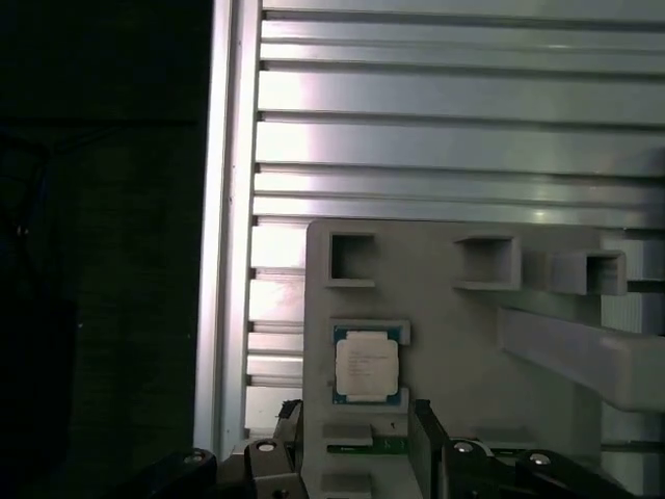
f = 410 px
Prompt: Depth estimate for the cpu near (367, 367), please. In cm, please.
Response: I'd estimate 28.4 cm.

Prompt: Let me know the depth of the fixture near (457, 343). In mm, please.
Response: Maybe 299 mm.

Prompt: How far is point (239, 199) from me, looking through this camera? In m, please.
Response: Around 0.311 m.

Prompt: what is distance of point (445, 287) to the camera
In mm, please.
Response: Roughly 300 mm from the viewpoint.

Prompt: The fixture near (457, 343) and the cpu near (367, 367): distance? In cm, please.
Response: They're about 7.0 cm apart.

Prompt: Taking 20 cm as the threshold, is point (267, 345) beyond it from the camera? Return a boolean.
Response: True

